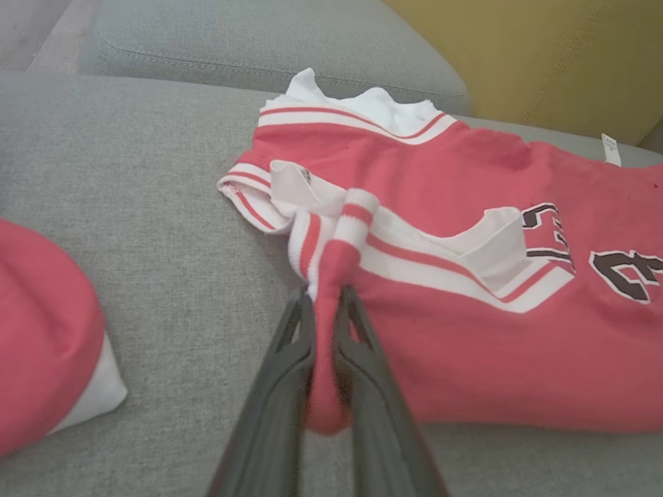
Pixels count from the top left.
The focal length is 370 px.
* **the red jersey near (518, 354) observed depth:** 12.9 centimeters
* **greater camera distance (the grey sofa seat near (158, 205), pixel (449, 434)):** The grey sofa seat near (158, 205)
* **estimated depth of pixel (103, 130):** 21.4 centimeters
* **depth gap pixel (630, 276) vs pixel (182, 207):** 3.7 centimeters
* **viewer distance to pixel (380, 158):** 23.9 centimeters
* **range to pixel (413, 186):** 23.2 centimeters
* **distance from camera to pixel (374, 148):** 23.9 centimeters
